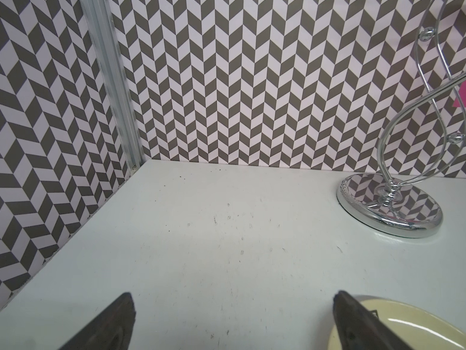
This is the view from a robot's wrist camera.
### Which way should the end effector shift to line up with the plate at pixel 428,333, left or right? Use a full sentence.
With respect to the fingers, the plate at pixel 428,333 is located on the right.

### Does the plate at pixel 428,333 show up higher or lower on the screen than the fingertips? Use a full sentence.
In the image, the plate at pixel 428,333 appears lower than the fingertips.

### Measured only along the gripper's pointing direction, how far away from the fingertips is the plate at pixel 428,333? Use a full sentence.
The remaining forward travel before the fingers are even with the plate at pixel 428,333 is 4.8 cm.

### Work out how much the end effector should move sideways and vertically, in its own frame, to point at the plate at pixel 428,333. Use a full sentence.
To center the plate at pixel 428,333 on the tool axis, the gripper moves 19.8 cm to the right and 11.9 cm down.

